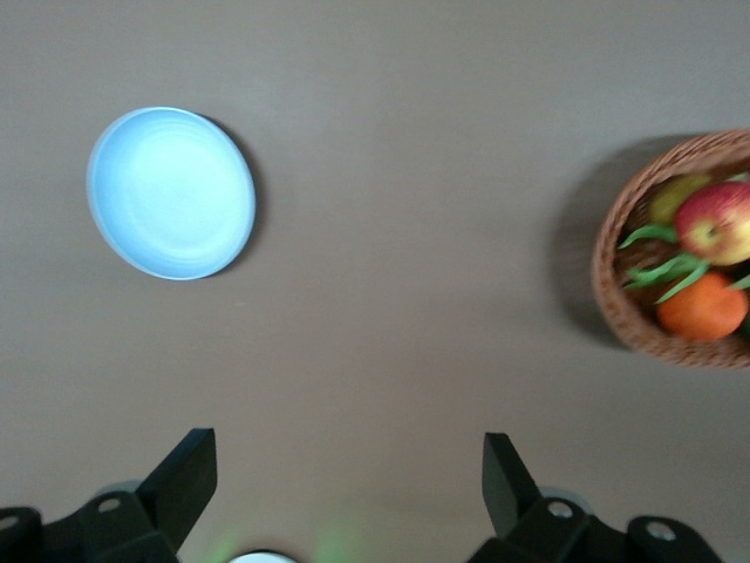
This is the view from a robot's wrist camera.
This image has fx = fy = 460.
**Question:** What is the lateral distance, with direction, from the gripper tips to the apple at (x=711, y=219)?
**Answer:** Something like 0.297 metres right.

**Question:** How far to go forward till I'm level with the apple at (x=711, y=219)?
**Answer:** That'd be 0.233 metres.

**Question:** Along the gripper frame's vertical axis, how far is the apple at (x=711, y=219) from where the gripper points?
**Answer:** Shift 0.099 metres up.

